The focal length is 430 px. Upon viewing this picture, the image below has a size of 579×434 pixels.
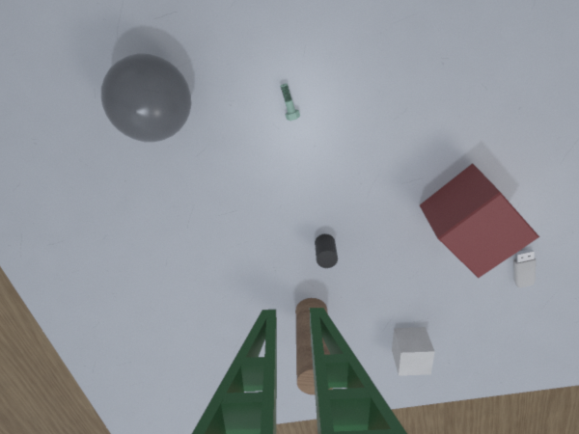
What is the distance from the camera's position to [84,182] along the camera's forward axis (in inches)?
13.60

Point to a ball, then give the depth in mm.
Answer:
(146,97), 257 mm

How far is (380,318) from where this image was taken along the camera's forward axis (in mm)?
419

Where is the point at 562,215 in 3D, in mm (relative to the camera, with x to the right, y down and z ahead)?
(233, -1, 360)

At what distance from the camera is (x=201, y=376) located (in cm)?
46.1

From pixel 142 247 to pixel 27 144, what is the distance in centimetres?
12.0

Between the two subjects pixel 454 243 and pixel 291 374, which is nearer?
pixel 454 243

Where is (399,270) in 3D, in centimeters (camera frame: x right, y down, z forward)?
(10.1, 4.9, 38.9)

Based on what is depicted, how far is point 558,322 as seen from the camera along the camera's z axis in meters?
0.42

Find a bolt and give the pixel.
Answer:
(289, 103)

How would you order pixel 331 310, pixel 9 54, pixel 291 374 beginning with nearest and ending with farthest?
pixel 9 54 → pixel 331 310 → pixel 291 374

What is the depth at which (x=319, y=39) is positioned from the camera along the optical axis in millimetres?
290

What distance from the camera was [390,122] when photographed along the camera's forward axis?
0.32 meters

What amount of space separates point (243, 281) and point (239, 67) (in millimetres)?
191

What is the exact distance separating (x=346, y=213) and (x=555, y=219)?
17.9cm

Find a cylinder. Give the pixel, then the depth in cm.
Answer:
(305, 344), 35.8 cm

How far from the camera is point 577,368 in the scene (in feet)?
1.49

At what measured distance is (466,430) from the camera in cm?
154.1

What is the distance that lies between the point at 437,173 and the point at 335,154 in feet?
0.28

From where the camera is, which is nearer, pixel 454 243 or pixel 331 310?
pixel 454 243

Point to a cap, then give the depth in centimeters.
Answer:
[325, 251], 34.7 centimeters

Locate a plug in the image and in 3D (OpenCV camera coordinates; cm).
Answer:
(524, 268), at (21.0, 4.6, 37.9)

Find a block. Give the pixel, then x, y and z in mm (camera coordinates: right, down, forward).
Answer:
(477,222), at (134, 4, 301)
